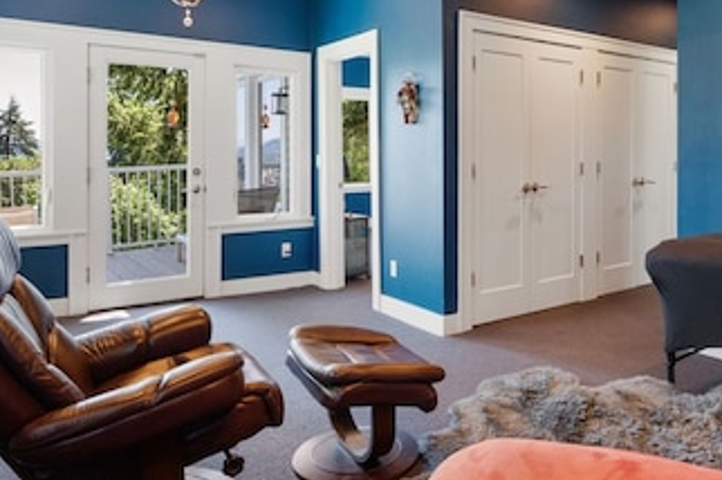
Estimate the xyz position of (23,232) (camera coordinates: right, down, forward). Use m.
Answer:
(-2.31, -0.12, 4.90)

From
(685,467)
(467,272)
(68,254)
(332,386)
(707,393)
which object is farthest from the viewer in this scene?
(68,254)

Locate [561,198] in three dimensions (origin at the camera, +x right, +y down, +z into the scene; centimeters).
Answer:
(162, -33, 462)

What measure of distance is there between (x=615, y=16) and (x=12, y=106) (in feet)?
15.7

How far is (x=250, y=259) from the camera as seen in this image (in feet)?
18.5

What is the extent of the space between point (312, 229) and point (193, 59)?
5.90ft

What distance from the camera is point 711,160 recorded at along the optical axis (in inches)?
122

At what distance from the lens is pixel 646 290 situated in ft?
16.4

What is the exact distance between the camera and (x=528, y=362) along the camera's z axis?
356 centimetres

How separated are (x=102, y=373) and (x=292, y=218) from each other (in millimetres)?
3320

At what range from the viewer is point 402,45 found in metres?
4.41

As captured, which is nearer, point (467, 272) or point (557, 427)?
point (557, 427)

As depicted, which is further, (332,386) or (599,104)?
(599,104)

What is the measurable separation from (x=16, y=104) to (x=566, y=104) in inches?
164

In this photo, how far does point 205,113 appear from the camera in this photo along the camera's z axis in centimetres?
530

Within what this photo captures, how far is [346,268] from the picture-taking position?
19.7 ft

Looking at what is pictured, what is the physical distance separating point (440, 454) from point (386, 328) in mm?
1874

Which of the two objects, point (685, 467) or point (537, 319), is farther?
point (537, 319)

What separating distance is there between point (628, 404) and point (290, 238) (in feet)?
11.9

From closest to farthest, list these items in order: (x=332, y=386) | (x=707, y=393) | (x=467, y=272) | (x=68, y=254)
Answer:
(x=332, y=386), (x=707, y=393), (x=467, y=272), (x=68, y=254)

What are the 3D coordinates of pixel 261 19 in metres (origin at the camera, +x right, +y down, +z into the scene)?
(-0.85, -1.98, 5.40)

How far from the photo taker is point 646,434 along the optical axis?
97.2 inches

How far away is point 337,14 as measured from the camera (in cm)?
522
